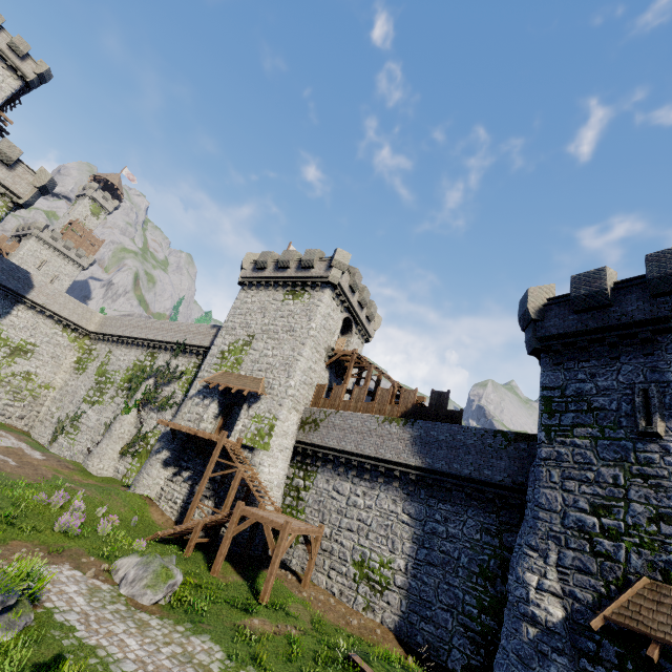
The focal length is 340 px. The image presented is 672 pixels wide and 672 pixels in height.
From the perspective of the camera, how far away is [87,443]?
33969mm

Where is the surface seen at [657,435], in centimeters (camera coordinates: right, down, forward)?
(1067, 329, 1114)

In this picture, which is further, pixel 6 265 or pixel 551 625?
pixel 6 265

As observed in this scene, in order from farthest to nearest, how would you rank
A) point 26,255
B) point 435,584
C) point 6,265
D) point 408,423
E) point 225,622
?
1. point 26,255
2. point 6,265
3. point 408,423
4. point 435,584
5. point 225,622

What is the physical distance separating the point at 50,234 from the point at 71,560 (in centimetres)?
7701

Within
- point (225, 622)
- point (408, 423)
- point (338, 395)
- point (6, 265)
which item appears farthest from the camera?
point (6, 265)

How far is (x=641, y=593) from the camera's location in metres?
9.62

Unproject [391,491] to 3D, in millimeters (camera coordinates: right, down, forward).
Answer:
(3125, 8839, 19047)

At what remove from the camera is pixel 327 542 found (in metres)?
19.8

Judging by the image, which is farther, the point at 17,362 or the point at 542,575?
the point at 17,362

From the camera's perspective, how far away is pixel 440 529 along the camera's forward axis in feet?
54.5

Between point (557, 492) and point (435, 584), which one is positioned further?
point (435, 584)

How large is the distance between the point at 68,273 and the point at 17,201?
49291mm

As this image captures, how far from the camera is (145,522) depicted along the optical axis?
20734mm

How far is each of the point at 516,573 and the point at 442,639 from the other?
206 inches

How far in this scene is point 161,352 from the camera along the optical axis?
36.1m

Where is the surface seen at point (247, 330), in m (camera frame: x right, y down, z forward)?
(-7.69, -0.50, 29.11)

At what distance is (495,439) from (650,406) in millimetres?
6509

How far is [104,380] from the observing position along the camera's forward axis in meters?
38.2

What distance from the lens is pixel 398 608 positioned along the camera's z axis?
52.5ft

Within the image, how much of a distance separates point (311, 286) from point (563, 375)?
64.4 feet

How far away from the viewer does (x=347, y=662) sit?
11.8 meters

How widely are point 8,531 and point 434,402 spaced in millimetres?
20739
